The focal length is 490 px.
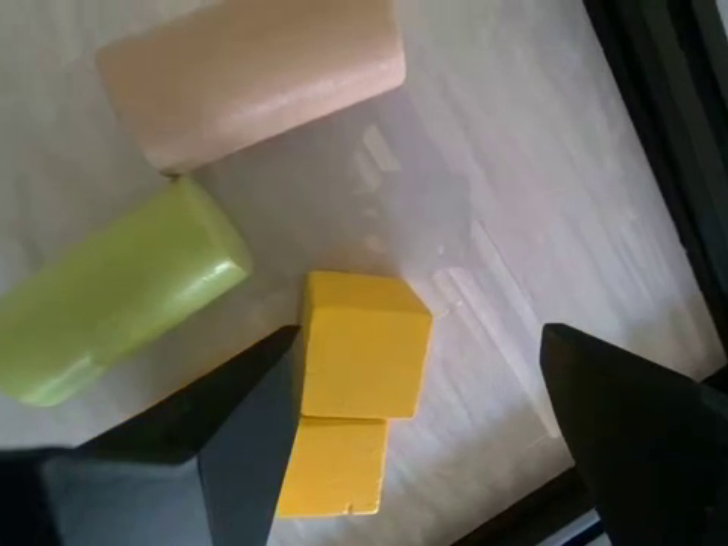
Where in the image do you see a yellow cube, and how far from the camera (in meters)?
(363, 345), 0.123 meters

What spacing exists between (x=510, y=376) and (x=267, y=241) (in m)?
0.093

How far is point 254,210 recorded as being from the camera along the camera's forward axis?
14.1 cm

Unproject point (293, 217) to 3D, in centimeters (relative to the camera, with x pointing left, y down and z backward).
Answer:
(2.0, -1.6, -14.3)

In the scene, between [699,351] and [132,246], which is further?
[699,351]

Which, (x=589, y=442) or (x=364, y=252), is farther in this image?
(x=364, y=252)

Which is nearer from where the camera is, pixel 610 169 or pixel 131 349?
pixel 131 349

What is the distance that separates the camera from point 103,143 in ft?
0.429

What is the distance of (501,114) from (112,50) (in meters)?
0.101

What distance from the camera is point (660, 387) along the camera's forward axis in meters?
0.072

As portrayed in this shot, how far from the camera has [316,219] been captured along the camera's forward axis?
144mm

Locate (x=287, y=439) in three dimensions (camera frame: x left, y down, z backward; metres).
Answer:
(0.014, 0.031, -0.094)

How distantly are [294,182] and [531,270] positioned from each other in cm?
8.0

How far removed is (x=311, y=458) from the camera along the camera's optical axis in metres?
0.129

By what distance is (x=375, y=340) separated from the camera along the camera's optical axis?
12.3 cm

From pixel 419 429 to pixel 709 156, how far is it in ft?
0.403

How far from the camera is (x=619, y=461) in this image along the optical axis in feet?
0.255

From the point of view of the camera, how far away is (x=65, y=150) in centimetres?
13.0

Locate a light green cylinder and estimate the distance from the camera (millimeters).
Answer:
(103, 316), 115 millimeters

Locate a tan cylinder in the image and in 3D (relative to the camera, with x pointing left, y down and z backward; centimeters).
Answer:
(247, 76), at (2.5, -4.2, -10.6)
